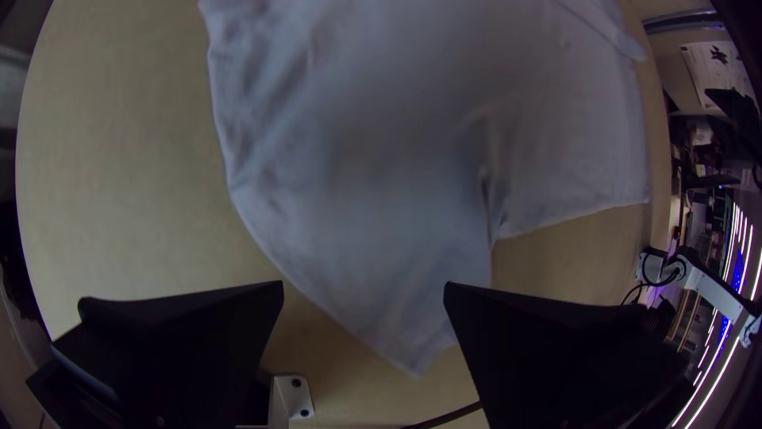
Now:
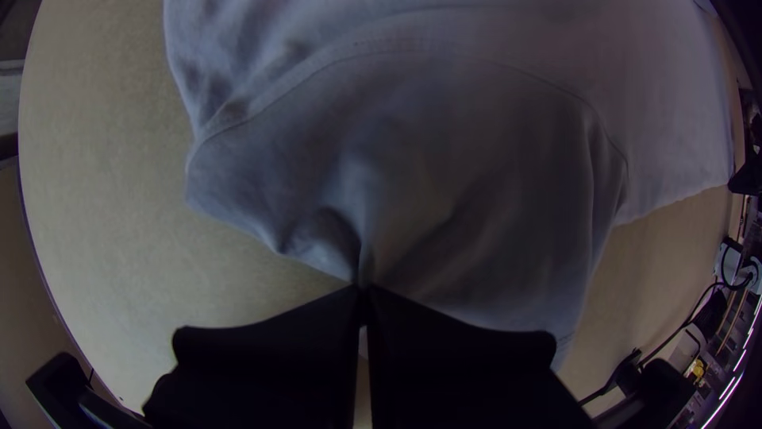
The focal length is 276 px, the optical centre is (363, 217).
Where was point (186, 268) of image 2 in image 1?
[202, 264]
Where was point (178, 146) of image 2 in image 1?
[210, 176]
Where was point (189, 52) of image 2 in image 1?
[230, 113]
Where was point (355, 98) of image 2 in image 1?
[332, 159]
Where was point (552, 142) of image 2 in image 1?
[449, 185]
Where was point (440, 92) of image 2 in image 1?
[380, 158]
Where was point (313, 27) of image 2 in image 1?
[312, 113]
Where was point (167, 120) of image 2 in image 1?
[203, 155]
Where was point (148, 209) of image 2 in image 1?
[176, 218]
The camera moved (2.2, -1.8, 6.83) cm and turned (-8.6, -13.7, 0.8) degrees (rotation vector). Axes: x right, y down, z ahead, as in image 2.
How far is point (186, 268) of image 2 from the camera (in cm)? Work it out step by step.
In image 1: (202, 264)
Lens distortion: too large to triangulate
Depth by eye ~ 11.3 cm
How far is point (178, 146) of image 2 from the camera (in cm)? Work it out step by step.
In image 1: (210, 176)
Lens distortion: too large to triangulate
Depth by eye ~ 9.7 cm
